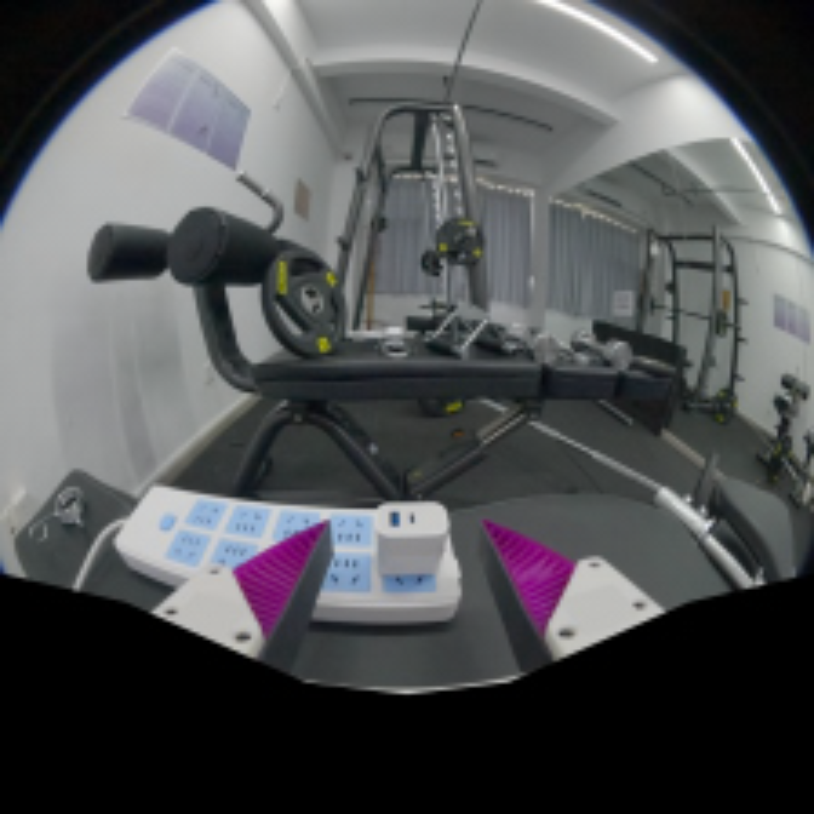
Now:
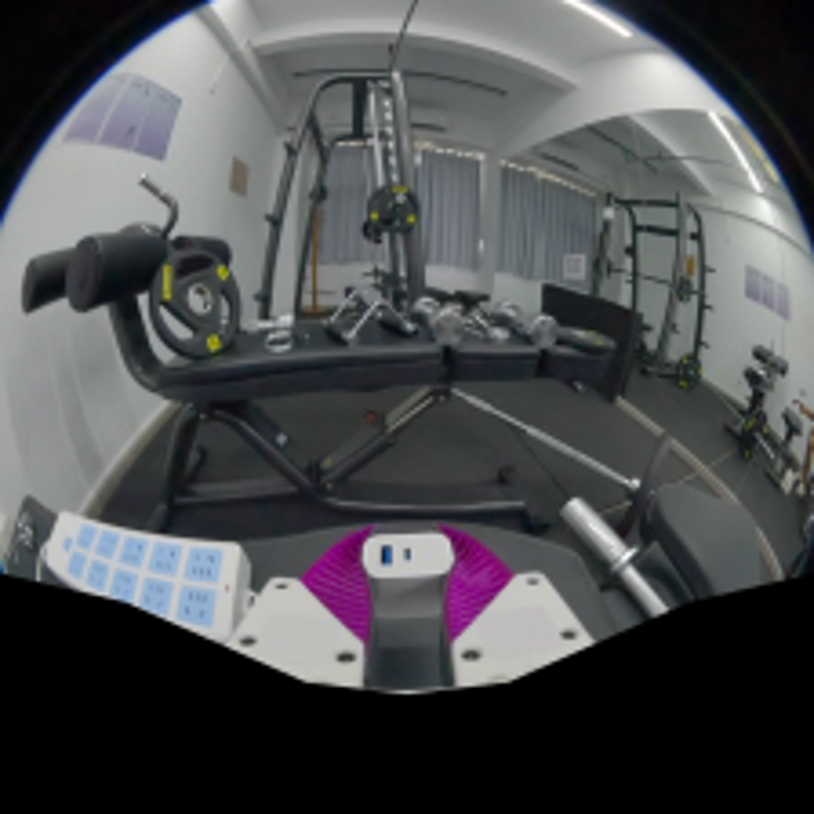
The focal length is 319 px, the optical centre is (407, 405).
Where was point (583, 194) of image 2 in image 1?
[625, 230]
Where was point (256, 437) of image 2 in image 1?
[350, 444]
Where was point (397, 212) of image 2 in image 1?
[464, 245]
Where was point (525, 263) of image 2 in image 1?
[572, 300]
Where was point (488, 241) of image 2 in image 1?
[539, 278]
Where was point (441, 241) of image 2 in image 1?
[494, 277]
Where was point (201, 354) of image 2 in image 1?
[311, 352]
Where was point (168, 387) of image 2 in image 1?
[272, 382]
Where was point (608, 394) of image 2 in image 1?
[655, 427]
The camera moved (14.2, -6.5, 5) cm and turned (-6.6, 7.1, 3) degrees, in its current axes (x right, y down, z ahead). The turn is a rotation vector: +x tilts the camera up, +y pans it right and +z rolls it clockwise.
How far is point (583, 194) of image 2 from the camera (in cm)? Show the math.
Same point in image 1: (625, 230)
Lens distortion: too large to triangulate
Depth ≈ 375.2 cm
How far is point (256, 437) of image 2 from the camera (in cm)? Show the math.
Same point in image 1: (350, 444)
Lens distortion: too large to triangulate
Depth ≈ 73.9 cm
